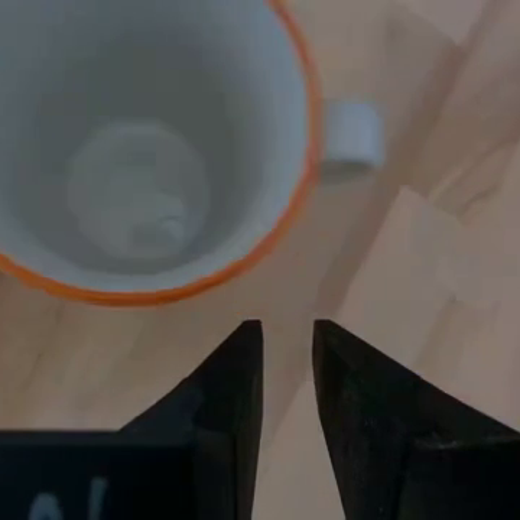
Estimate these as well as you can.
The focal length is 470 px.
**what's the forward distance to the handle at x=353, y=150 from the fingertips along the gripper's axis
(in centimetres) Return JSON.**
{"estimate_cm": 2.8}

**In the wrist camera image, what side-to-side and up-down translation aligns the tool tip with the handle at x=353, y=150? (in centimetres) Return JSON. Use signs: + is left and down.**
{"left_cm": -1.6, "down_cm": -4.2}

